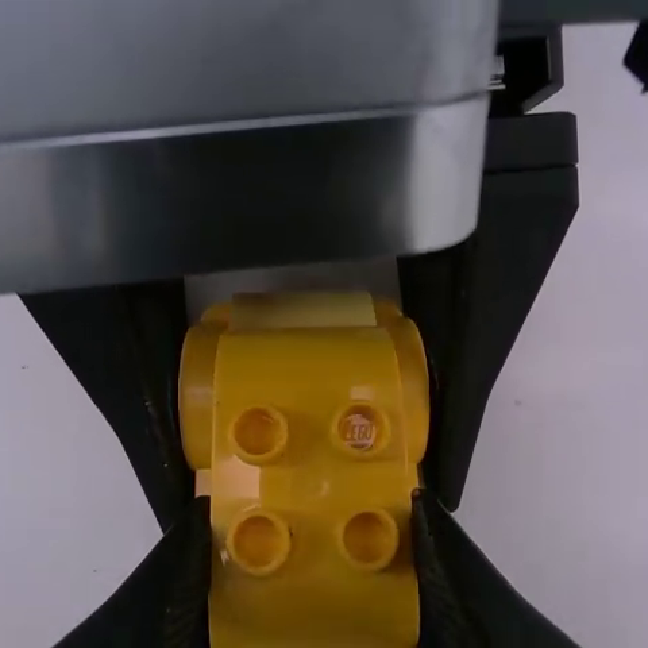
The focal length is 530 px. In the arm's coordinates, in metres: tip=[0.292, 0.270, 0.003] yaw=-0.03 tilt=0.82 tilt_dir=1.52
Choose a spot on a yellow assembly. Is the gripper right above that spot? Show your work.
Yellow assembly: at (303, 385)
Where the gripper would land: (313, 524)
Error right in the picture ≈ -0.002 m
Error up in the picture ≈ 0.021 m
Picture right, in the arm's axes = (cos(yaw), sin(yaw)) = (cos(-0.03), sin(-0.03)) = (1.000, -0.030)
Picture up, in the arm's axes = (-sin(yaw), cos(yaw)) = (0.030, 1.000)
Move = error right × picture right + error up × picture up = -0.002 × (1.000, -0.030) + 0.021 × (0.030, 1.000) = (-0.001, 0.021) m
New position = tip + move = (0.292, 0.270) + (-0.001, 0.021) = (0.291, 0.291) m
Length of the move = √((-0.001)² + 0.021²) = 0.021 m
Lined up (within 0.02 m)? 0.021 ≥ 0.02, so no
